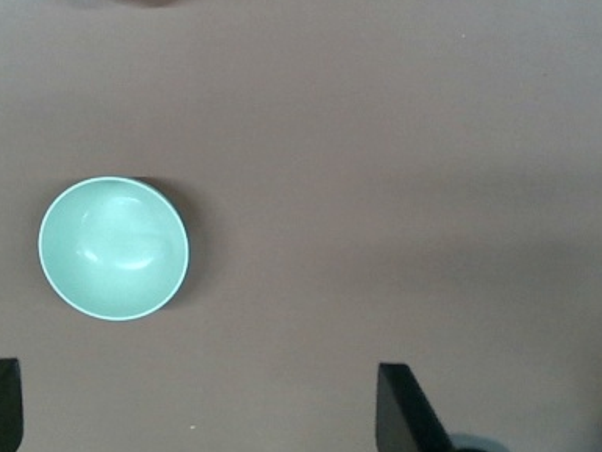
how much to nudge the hand left or right for the green bowl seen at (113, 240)
I need it in cm. A rough figure will do. Format: JSON Use signs: + is right.
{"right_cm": -11}
How far in front of the end effector tip, along its axis, is the green bowl? I need it in cm. A rough figure will do. Format: JSON
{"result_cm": 42}
